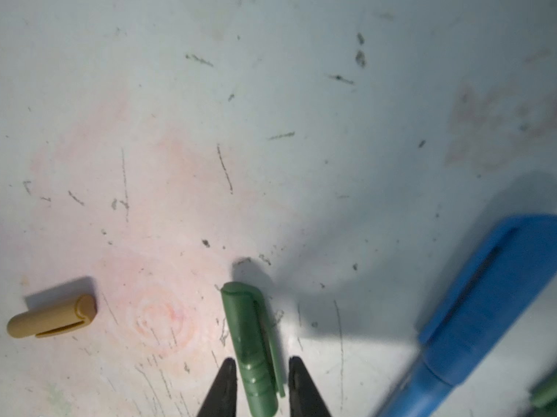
Question: For a two-finger grasp, how wide is the green pen cap located at (251, 349)? Measure in cm. Leave out the unit.
Answer: 1.6

Question: Work out how far the tan pen cap located at (52, 317) is from the camera's viewpoint. Measure in cm. Leave out the unit.
Answer: 12.9

Question: For this photo, is the green pen cap located at (251, 349) or the capped blue pen located at (494, 303) closer to the camera?
Answer: capped blue pen

Question: What's the spatial distance between the tan pen cap located at (52, 317) and the green pen cap located at (251, 349)? Measure in cm. Leave out the unit.
Answer: 10.9

